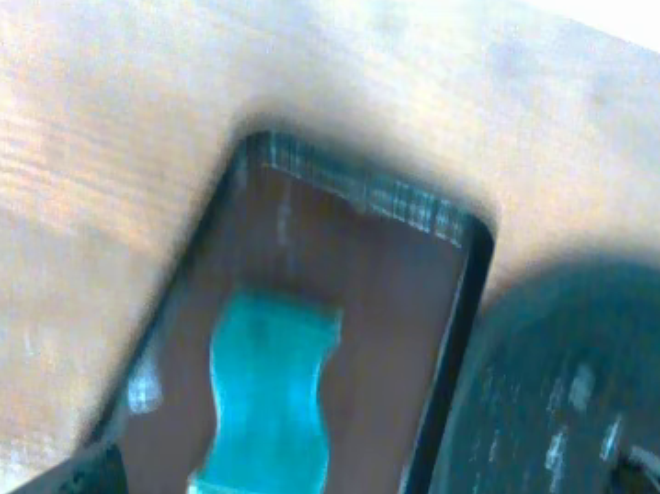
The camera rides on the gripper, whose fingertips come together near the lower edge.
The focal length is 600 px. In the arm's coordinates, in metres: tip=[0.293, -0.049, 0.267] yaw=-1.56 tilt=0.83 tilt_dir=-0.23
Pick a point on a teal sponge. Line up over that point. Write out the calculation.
Teal sponge: at (263, 404)
Spot straight below the gripper: (248, 475)
Error right in the image: about 0.005 m
Error up in the image: about 0.039 m
Image right, in the arm's axes = (cos(yaw), sin(yaw)) = (cos(-1.56), sin(-1.56)) = (0.011, -1.000)
Image up, in the arm's axes = (-sin(yaw), cos(yaw)) = (1.000, 0.011)
Move = error right * image right + error up * image up = 0.005 * (0.011, -1.000) + 0.039 * (1.000, 0.011) = (0.039, -0.005) m
Goal = tip + move = (0.293, -0.049) + (0.039, -0.005) = (0.332, -0.054) m
Length of the move = sqrt(0.039^2 + (-0.005)^2) = 0.039 m
Lined up before moving (within 0.02 m)? 0.039 >= 0.02, so no
